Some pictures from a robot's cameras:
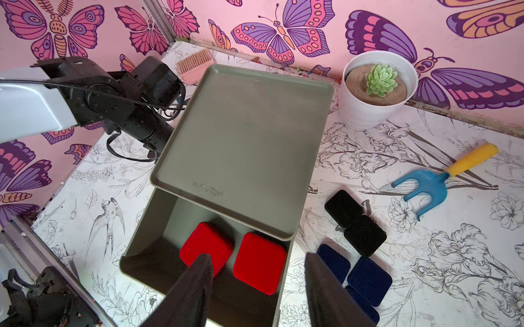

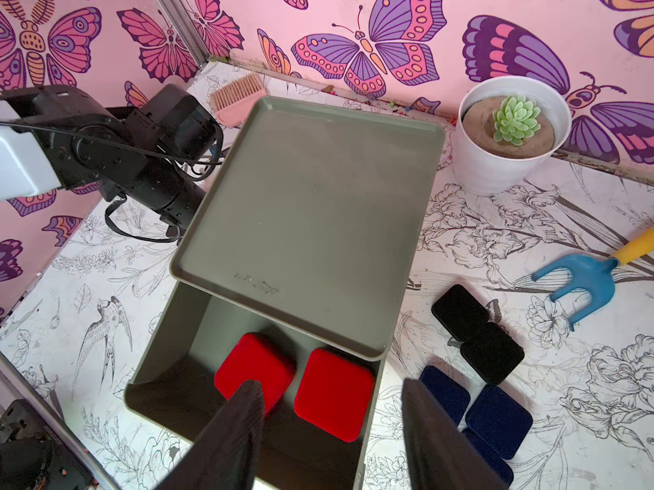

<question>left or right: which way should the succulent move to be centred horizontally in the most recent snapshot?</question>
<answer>Left.</answer>
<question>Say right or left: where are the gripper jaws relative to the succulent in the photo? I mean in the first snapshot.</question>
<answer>Left.</answer>
